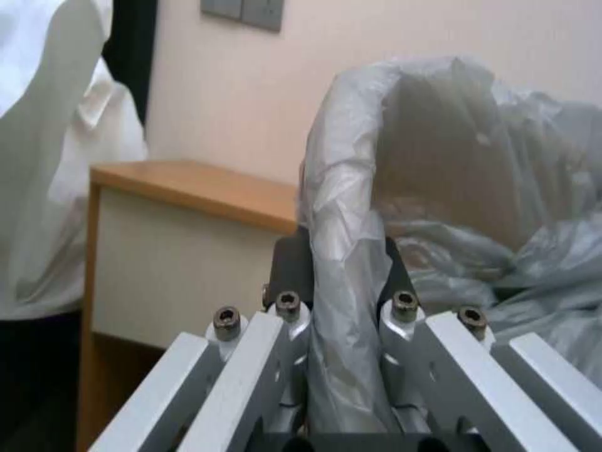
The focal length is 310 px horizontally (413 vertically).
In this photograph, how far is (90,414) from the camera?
41.4cm

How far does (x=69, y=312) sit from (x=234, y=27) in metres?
0.496

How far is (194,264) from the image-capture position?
374 mm

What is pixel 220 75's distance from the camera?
0.658m

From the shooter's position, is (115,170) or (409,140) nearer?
(409,140)

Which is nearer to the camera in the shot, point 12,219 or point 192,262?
point 12,219

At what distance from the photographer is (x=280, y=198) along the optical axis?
48.0 cm

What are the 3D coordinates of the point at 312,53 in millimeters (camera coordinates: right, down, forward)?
(24, -275, 653)

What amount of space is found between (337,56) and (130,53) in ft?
1.373

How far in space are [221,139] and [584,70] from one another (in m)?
0.795

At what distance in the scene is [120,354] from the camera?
1.532 ft

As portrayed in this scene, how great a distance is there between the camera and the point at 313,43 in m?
0.650

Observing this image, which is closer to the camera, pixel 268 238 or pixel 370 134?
pixel 370 134

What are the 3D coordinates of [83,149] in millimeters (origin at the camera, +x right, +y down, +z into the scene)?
(-318, -83, 443)

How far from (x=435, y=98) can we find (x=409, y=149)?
0.018 meters

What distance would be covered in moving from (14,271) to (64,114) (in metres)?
0.138

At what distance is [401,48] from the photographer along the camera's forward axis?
0.653 meters

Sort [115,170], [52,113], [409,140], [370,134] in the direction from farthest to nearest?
[115,170]
[52,113]
[409,140]
[370,134]

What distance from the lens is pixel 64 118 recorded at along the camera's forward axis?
19.3 cm

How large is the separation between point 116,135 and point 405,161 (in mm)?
570

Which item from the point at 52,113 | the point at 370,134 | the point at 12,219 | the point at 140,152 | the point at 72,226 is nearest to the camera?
the point at 370,134

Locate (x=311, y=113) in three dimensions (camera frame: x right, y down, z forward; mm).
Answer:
(22, -184, 671)

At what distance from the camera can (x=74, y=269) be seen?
16.76 inches
